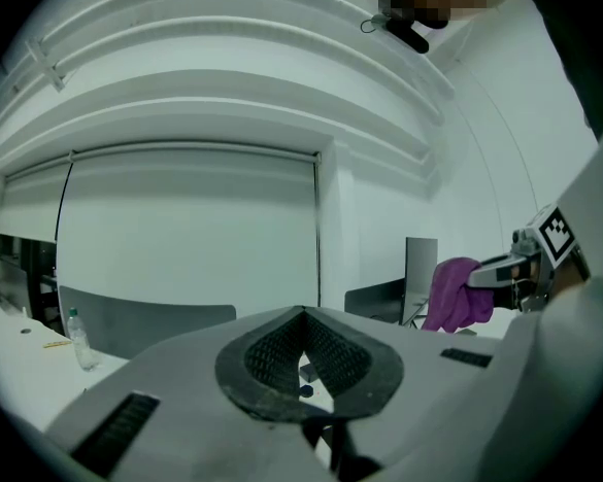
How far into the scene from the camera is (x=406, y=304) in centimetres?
51.1

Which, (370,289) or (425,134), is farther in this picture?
(425,134)

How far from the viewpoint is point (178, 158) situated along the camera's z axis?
2.142 ft

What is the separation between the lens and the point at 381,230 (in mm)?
825

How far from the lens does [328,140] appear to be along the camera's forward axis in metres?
0.784

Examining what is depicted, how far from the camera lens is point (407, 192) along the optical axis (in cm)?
97.1

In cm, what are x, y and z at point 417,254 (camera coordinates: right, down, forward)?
(50.1, 6.6, 57.6)

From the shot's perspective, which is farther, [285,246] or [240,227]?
[285,246]

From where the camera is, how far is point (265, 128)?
2.204 feet

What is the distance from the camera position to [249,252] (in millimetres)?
760

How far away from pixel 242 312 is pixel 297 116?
1050 mm

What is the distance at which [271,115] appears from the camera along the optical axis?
0.628 m

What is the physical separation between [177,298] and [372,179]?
1.234 meters

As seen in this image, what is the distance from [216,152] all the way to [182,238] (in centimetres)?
49.6

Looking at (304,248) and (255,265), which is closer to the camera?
(255,265)

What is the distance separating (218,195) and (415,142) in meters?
1.520

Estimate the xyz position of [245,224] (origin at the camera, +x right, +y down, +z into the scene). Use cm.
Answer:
(-28.4, -8.5, 76.3)
